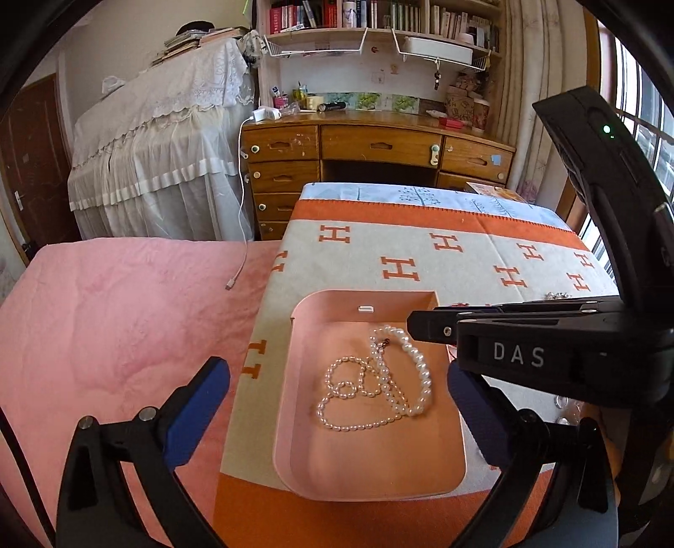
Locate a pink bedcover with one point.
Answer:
[105, 337]

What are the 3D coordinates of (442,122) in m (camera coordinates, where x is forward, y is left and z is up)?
(0.942, -0.489, 0.748)

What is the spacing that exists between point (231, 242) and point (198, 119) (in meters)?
0.75

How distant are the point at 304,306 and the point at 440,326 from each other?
0.425ft

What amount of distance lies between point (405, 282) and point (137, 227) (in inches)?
59.99

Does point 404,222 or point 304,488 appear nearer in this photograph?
point 304,488

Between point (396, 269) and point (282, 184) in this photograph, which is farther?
point (282, 184)

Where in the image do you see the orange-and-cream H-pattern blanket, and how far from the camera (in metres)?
(421, 261), 0.344 metres

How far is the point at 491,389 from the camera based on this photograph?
0.08 meters

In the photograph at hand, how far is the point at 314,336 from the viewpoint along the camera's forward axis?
25.6cm

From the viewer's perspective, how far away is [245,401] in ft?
0.69

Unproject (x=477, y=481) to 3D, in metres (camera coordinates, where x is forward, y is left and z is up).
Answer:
(0.146, -0.118, -0.163)

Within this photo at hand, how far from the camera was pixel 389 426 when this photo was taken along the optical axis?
0.19m

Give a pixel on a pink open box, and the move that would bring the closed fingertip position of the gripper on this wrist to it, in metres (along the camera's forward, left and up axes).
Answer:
(371,485), offset (0.025, -0.028, -0.118)

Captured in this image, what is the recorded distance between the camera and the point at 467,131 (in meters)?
0.90

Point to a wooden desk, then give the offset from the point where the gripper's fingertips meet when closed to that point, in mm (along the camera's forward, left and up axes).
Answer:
(379, 143), offset (788, -177, 606)

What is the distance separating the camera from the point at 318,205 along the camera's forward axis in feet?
1.51

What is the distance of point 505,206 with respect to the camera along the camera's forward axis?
1.611 feet

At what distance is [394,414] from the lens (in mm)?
199

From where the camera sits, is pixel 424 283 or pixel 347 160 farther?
pixel 347 160

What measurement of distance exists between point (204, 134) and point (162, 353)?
939mm
